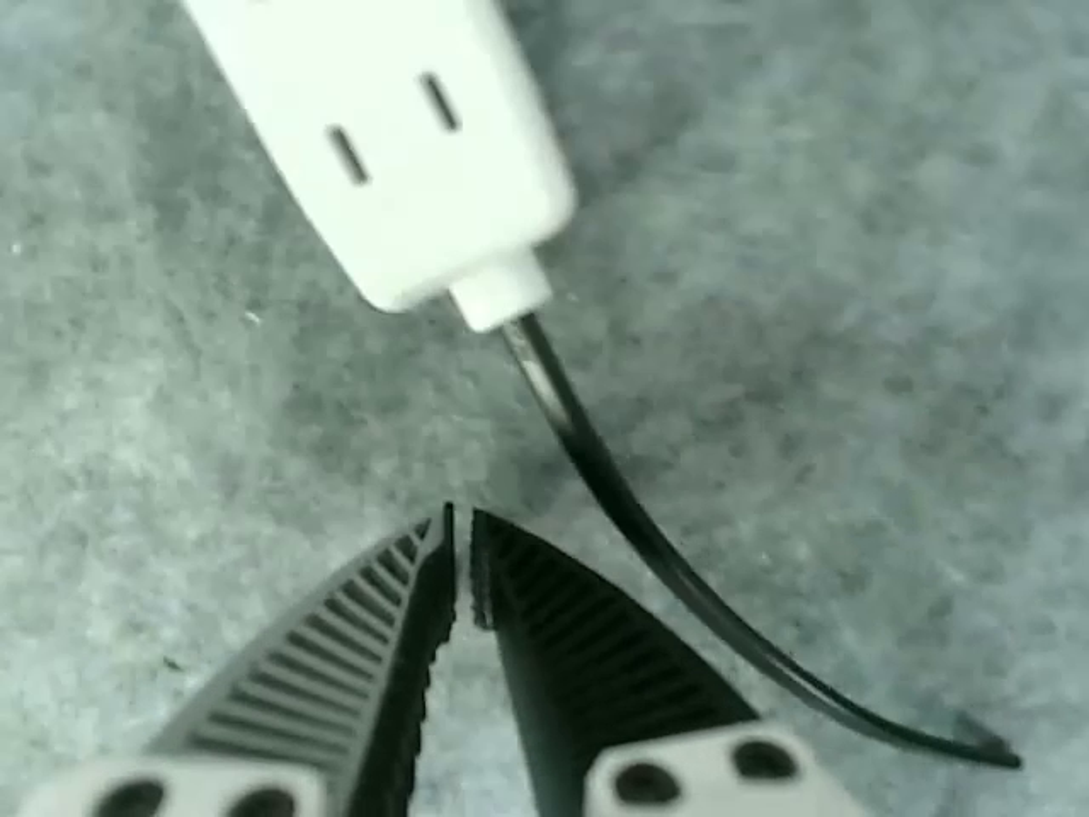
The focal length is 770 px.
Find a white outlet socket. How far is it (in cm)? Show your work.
Location: (399, 155)
Edge pixels: (291, 193), (525, 59)
Size in pixels = √((525 − 291)² + (193 − 59)²) = 270 px
True size ≈ 3.1 cm
Distance = focal length × true size / size in pixels = 770 × 3.1 / 270 = 8.8 cm
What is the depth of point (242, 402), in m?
0.120
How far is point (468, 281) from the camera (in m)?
0.095
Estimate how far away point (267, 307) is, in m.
0.115
